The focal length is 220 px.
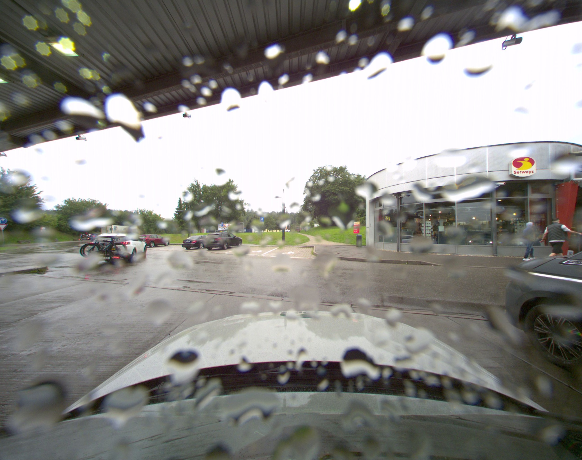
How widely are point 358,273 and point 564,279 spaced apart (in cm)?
546

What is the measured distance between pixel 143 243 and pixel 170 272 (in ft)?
23.8

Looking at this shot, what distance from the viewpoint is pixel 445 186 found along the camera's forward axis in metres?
12.0

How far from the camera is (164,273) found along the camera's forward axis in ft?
27.2

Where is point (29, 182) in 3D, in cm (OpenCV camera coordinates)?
(-5127, -871, 4198)

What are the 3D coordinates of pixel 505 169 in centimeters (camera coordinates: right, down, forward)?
(1019, -282, 1052)

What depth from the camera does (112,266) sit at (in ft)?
33.3

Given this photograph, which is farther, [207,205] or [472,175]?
[207,205]

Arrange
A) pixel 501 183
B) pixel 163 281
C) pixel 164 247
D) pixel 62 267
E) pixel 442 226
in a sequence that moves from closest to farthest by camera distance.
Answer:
pixel 163 281 < pixel 62 267 < pixel 501 183 < pixel 442 226 < pixel 164 247

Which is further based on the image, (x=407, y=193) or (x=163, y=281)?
(x=407, y=193)

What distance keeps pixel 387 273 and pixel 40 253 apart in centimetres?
6169

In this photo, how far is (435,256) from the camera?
10.8m

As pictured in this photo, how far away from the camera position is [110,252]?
10331mm

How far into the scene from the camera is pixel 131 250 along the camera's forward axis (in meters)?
11.3

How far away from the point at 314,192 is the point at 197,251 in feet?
90.3

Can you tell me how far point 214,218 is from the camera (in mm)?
60712

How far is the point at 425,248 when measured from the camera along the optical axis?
1257cm

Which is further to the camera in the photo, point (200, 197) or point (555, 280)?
point (200, 197)

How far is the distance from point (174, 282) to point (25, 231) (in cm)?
6149

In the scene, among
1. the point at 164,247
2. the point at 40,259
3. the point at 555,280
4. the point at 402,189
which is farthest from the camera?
the point at 40,259

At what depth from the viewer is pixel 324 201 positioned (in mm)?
45480

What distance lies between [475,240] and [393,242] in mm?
4279

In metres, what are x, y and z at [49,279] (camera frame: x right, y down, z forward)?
(-8.25, 1.68, 7.31)
